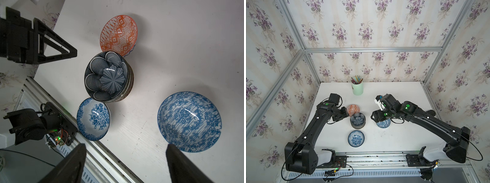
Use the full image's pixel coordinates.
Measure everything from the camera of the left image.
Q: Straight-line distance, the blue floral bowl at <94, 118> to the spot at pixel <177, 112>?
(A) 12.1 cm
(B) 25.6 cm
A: B
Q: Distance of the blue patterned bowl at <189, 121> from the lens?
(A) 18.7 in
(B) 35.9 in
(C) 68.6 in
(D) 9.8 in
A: D
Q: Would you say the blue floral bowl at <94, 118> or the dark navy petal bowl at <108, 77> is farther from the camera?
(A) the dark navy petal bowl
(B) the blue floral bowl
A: B
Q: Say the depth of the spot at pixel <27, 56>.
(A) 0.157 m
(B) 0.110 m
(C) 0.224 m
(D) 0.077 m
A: A
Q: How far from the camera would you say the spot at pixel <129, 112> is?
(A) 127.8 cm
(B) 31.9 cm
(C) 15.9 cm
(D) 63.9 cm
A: B
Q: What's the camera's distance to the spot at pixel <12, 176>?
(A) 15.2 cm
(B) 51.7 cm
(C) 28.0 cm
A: B
